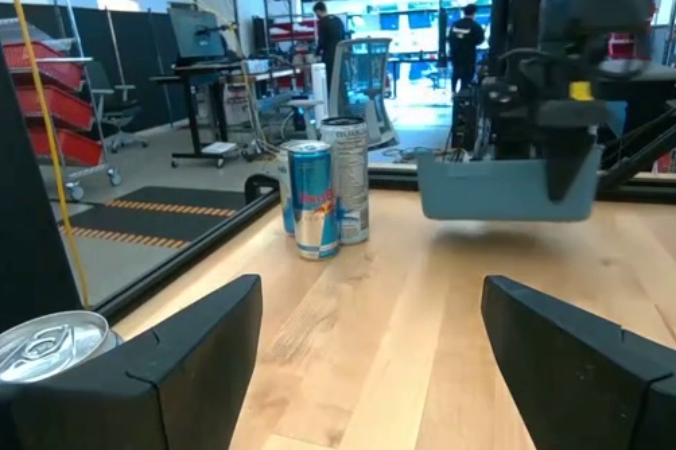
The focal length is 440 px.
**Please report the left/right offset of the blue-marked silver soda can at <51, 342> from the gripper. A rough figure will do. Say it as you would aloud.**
left by one hundred forty-four millimetres

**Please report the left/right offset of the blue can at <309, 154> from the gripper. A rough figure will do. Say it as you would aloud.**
left by fifty-one millimetres

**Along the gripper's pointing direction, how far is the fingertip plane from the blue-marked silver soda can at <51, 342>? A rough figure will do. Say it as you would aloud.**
seventy-one millimetres

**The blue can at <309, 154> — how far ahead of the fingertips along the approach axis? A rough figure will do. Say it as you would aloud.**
four hundred twenty-three millimetres

